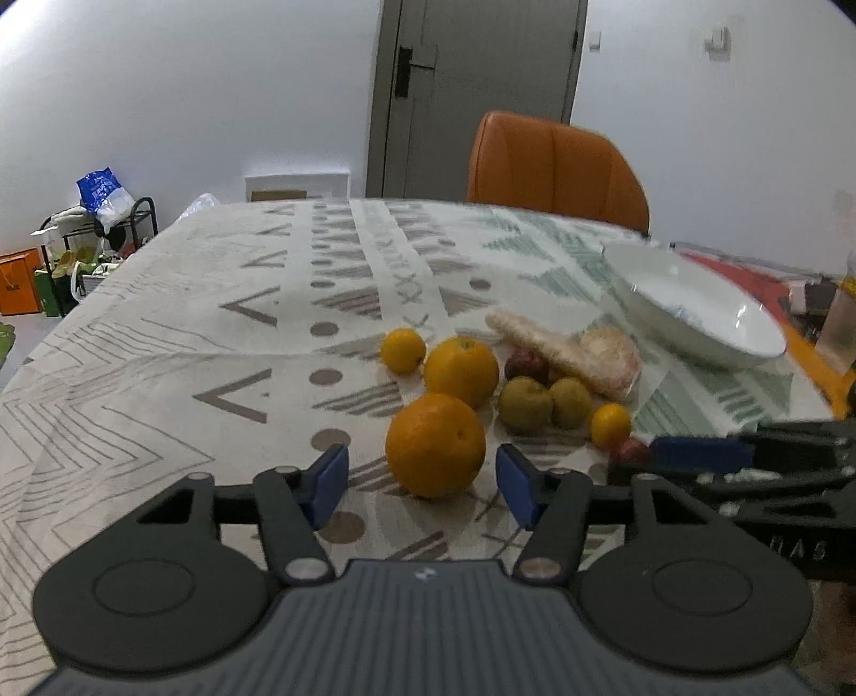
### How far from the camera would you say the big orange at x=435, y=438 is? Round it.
~15 cm

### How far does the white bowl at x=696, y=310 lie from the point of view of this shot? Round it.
~35 cm

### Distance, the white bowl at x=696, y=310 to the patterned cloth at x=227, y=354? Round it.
~43 cm

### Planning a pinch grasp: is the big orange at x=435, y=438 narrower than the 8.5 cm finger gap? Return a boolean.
true

